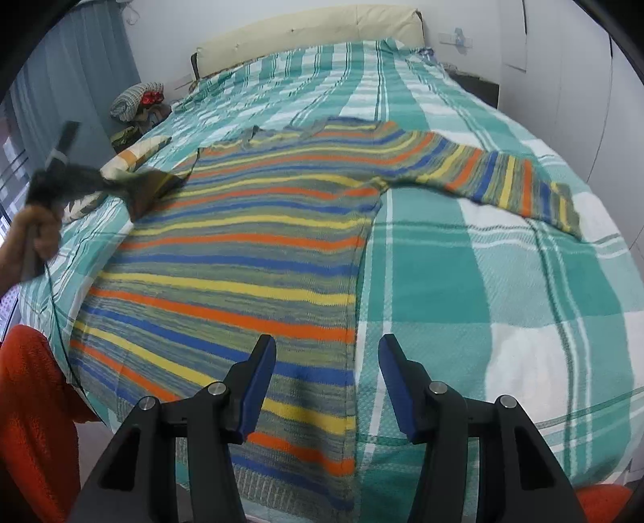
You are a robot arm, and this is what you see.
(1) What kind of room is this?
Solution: It looks like a bedroom with pale walls and a curtain.
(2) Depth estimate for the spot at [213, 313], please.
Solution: roughly 17.9 cm
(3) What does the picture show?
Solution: A striped sweater is spread out on a bed with green and white checked bedding, with black gripper jaws in front and a hand holding a dark device at the left.
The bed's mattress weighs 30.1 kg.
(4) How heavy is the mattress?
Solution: The mattress weighs 30.1 kg.
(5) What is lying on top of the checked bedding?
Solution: A striped sweater
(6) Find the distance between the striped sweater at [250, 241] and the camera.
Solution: roughly 21.9 cm
